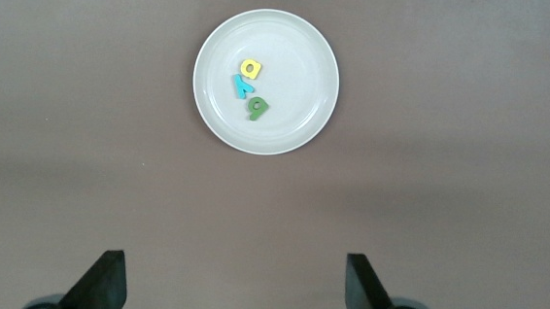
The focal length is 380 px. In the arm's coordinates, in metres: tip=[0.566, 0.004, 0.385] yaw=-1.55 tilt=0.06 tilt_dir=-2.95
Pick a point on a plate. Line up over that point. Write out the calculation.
Plate: at (296, 80)
Where the gripper would land: (251, 120)
Gap right in the picture ≈ 0.065 m
Gap up in the picture ≈ 0.057 m
Picture right, in the arm's axes = (cos(yaw), sin(yaw)) = (cos(-1.55), sin(-1.55)) = (0.021, -1.000)
Picture up, in the arm's axes = (-sin(yaw), cos(yaw)) = (1.000, 0.021)
Move = gap right × picture right + gap up × picture up = 0.065 × (0.021, -1.000) + 0.057 × (1.000, 0.021) = (0.058, -0.064) m
Target = tip + move = (0.566, 0.004) + (0.058, -0.064) = (0.624, -0.060) m
Distance to move = √(0.058² + (-0.064)²) = 0.086 m
Lined up before moving (within 0.02 m)? 0.086 ≥ 0.02, so no
